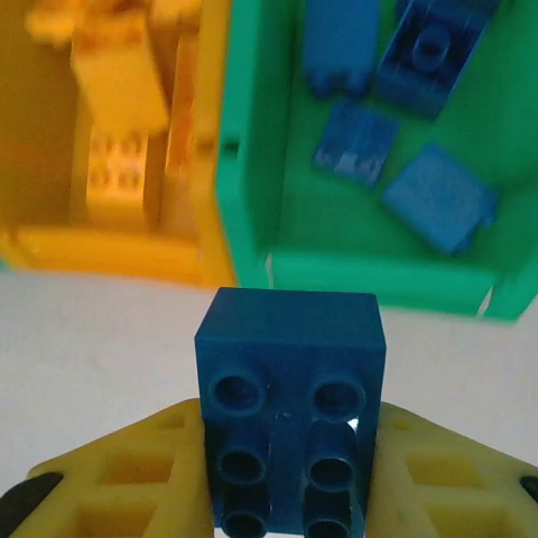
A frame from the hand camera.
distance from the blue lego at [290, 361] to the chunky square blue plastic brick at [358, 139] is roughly 0.15 m
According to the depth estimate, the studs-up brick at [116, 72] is 0.18 m from the camera.
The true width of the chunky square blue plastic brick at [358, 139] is 0.03 m.
